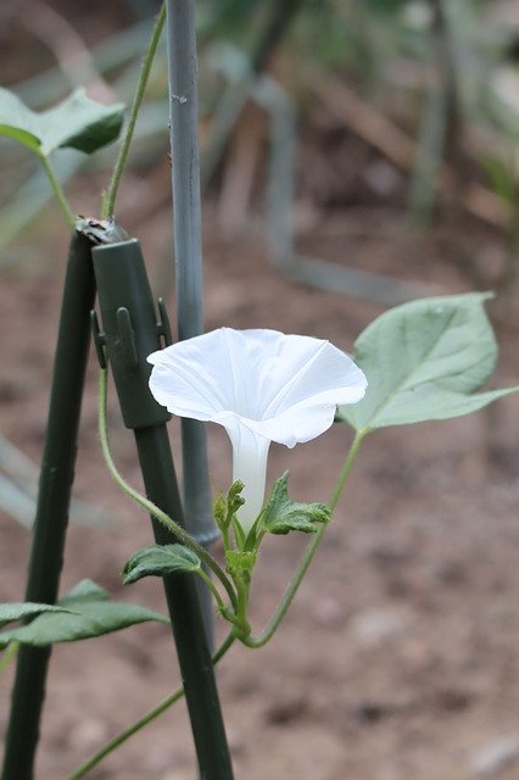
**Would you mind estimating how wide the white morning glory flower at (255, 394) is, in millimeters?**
It measures about 59 millimeters.

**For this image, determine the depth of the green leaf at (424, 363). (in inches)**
Close to 21.8 inches.

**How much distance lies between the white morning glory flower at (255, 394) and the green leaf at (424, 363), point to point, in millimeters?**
I'd say 99 millimeters.

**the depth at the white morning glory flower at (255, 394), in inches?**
Estimated at 18.6 inches.

